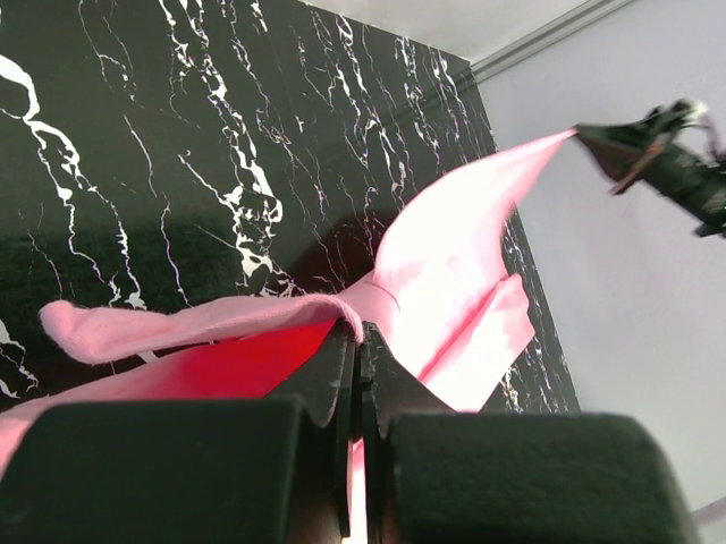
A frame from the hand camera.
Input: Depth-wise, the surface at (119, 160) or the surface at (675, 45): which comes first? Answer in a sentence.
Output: That's the surface at (119, 160).
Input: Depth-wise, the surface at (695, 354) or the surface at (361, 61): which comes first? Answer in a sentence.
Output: That's the surface at (361, 61).
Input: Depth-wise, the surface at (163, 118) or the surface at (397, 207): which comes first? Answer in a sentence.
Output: That's the surface at (163, 118).
